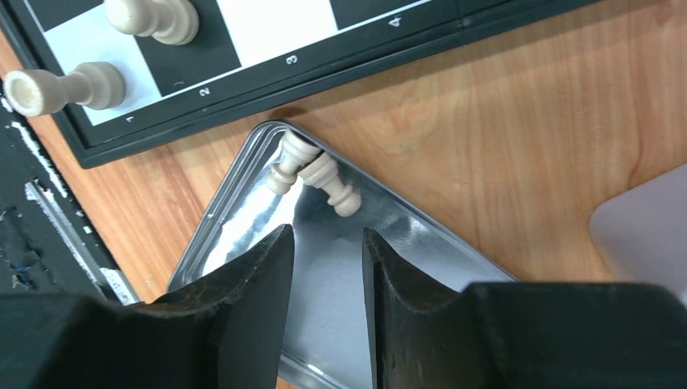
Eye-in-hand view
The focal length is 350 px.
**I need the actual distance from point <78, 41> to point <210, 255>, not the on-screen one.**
approximately 10.6 centimetres

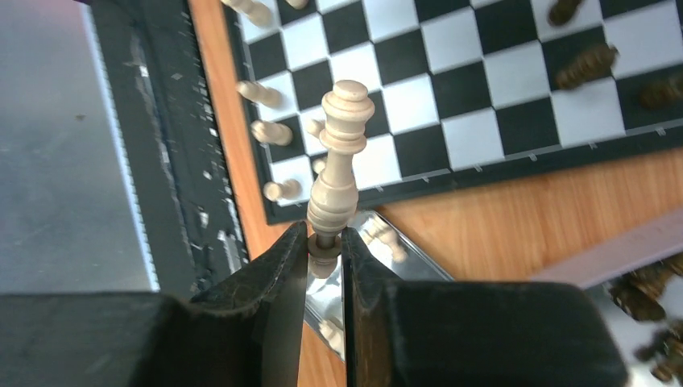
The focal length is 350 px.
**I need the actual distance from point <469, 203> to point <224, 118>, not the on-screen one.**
approximately 23.5 centimetres

